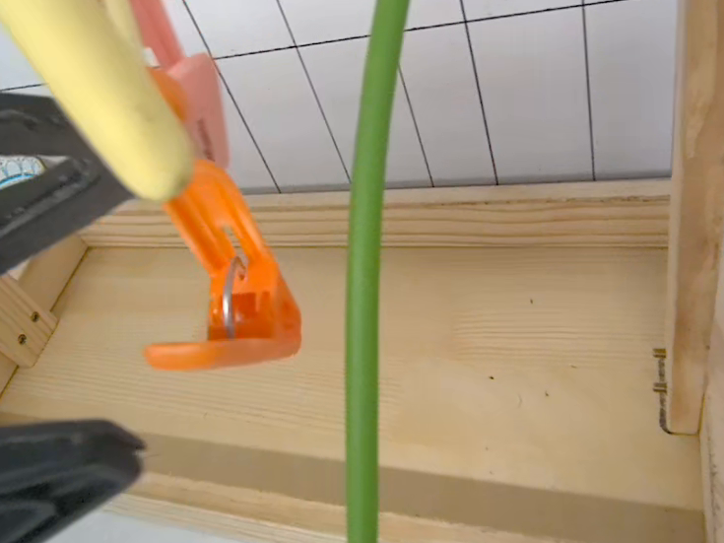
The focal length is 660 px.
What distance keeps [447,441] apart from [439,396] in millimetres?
30

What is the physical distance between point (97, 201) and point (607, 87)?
0.422 m

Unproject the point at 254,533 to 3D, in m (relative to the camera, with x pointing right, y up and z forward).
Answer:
(-0.064, -0.145, 0.402)

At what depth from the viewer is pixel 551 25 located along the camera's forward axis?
448 millimetres

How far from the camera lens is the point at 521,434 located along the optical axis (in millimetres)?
408

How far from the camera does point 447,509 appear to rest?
39.6 cm

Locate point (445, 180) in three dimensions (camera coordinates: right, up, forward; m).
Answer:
(0.073, 0.076, 0.581)

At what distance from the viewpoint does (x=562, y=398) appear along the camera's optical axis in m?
0.412

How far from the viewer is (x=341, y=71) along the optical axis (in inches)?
20.53

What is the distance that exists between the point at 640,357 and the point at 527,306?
0.079 m

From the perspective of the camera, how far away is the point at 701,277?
10.76 inches

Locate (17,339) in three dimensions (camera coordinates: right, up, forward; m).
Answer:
(-0.294, -0.053, 0.565)

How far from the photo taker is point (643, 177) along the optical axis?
0.519 m

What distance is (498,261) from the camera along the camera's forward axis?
0.489m

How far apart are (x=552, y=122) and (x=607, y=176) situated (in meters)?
0.066

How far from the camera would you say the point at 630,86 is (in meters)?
0.465
